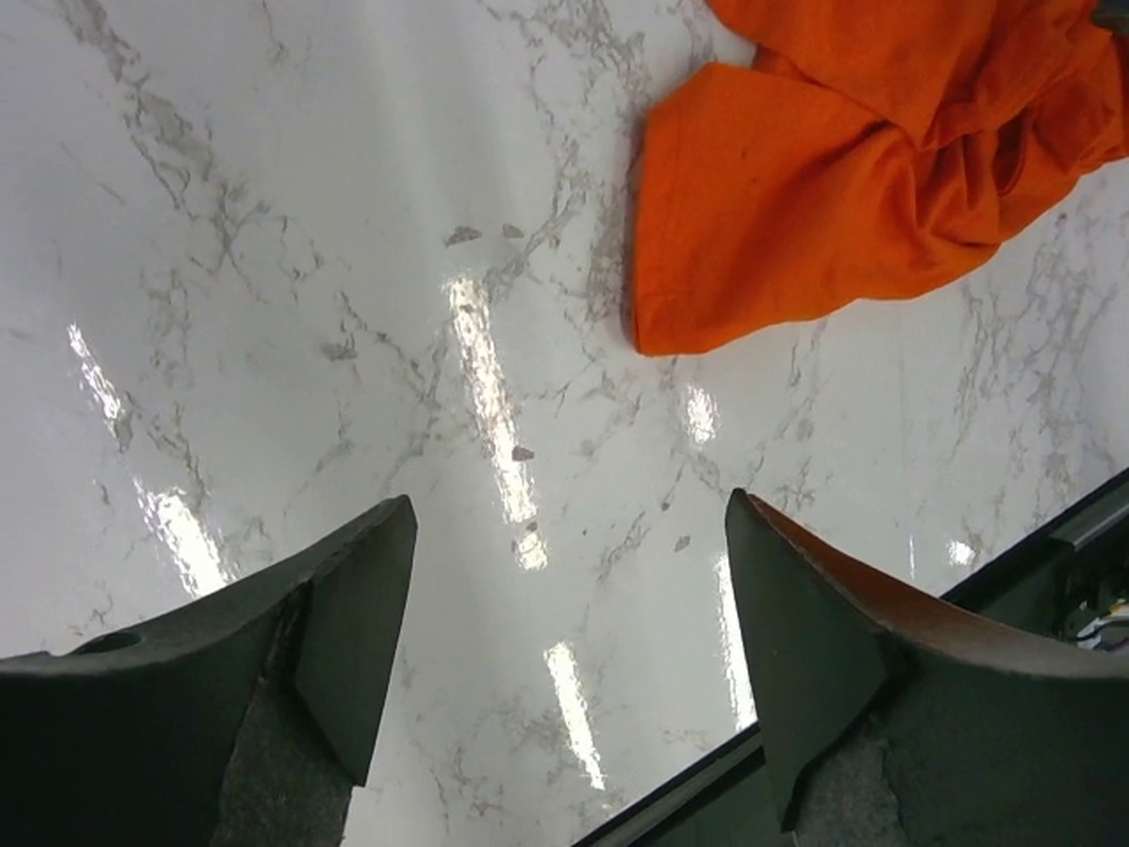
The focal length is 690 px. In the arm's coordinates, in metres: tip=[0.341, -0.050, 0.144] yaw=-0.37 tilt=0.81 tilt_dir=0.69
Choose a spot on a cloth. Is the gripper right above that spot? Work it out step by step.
Cloth: pixel (891, 136)
Where the gripper would land: (412, 416)
Gap right in the image ≈ 0.218 m
Gap up in the image ≈ 0.116 m
Image right, in the arm's axes = (cos(yaw), sin(yaw)) = (cos(-0.37), sin(-0.37)) = (0.932, -0.362)
Image up, in the arm's axes = (-sin(yaw), cos(yaw)) = (0.362, 0.932)
Move = gap right × image right + gap up × image up = 0.218 × (0.932, -0.362) + 0.116 × (0.362, 0.932) = (0.245, 0.029) m
Goal = tip + move = (0.341, -0.050) + (0.245, 0.029) = (0.586, -0.021) m
Distance to move = √(0.245² + 0.029²) = 0.247 m
Lined up (within 0.02 m)? 0.247 ≥ 0.02, so no
